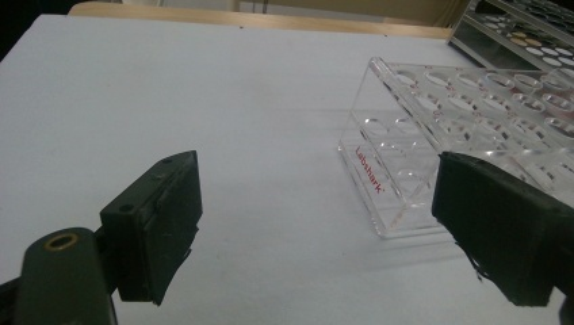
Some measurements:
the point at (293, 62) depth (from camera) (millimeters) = 308
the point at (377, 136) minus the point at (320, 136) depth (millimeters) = -37
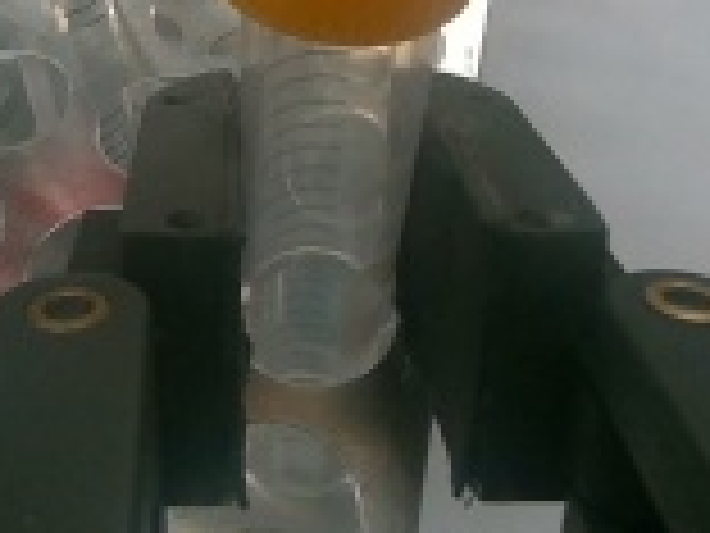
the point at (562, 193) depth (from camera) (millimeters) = 82
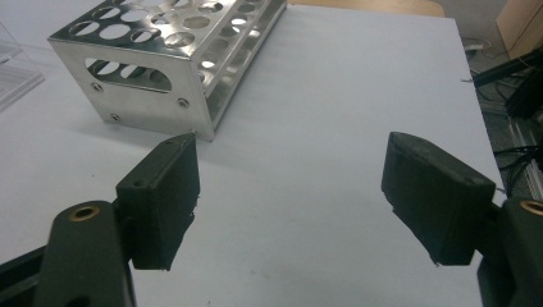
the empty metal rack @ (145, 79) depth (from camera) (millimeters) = 185
